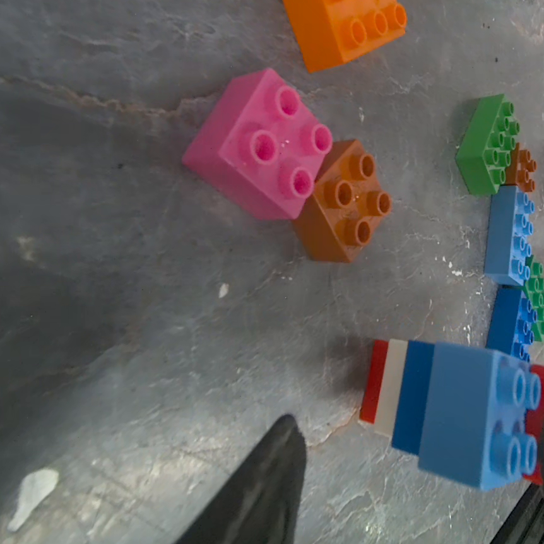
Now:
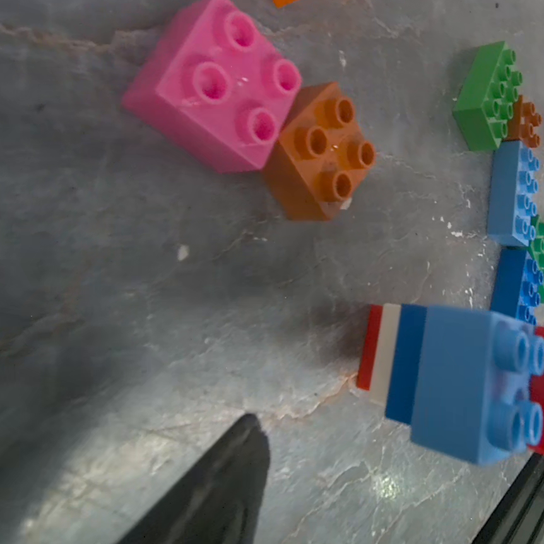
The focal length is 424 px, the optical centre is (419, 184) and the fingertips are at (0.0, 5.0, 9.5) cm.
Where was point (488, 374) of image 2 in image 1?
[490, 406]
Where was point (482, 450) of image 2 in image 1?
[484, 476]
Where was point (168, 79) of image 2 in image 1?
[228, 144]
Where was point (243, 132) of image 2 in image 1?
[285, 187]
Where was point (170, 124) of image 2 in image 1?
[224, 180]
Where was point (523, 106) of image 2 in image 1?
[520, 153]
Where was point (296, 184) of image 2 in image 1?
[323, 230]
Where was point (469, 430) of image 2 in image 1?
[473, 457]
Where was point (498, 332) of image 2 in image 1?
[500, 368]
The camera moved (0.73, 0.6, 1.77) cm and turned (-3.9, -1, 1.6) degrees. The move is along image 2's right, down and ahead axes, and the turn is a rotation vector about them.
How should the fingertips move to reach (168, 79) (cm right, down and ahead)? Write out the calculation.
Match in image 1: (228, 144)
Lens distortion: small
With the camera's turn undone = (228, 144) rotated by (3.9, 1, -1.6) degrees = (234, 120)
Parallax in x = 234 - 168 = 66 px
Pixels from centre = 234 - 419 = -185 px
Depth = (focal length * move right - pixels from centre * move ahead) / parallax = (424 * 0.73 - (-185) * 1.77) / 66 = (309.52 - (-327.45)) / 66 = 636.97 / 66 = 9.7 cm
Right of the camera ~ -5.7 cm
Down from the camera ~ -2.2 cm
From the fingertips = (right, down, depth) - fingertips = (-5.7, -2.2, 9.7) - (0.0, 5.0, 9.5) = (-5.7, -7.2, 0.2) cm
Between the fingers? no
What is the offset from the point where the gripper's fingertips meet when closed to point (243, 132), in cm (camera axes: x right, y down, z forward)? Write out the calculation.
Match in image 1: (285, 187)
Lens distortion: small
With the camera's turn undone = (285, 187) rotated by (3.9, 1, -1.6) degrees = (293, 162)
Parallax in x = 293 - 243 = 50 px
Pixels from centre = 293 - 419 = -126 px
Depth = (focal length * move right - pixels from centre * move ahead) / parallax = (424 * 0.73 - (-126) * 1.77) / 50 = (309.52 - (-223.02)) / 50 = 532.54 / 50 = 10.7 cm
Right of the camera = (x - centre x) * depth / focal length = (243 - 419) * 10.7 / 424 = -4.4 cm
Down from the camera = (y - centre y) * depth / focal length = (132 - 184) * 10.7 / 424 = -1.3 cm
From the fingertips = (right, down, depth) - fingertips = (-4.4, -1.3, 10.7) - (0.0, 5.0, 9.5) = (-4.4, -6.3, 1.2) cm
Between the fingers? no
